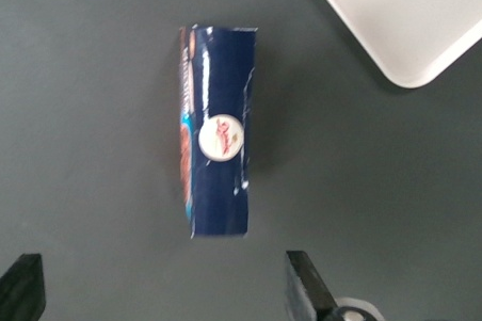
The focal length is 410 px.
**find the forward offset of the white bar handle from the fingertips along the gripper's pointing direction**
White bar handle not found

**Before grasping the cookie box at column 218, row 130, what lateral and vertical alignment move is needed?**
Right: 31 mm / up: 25 mm

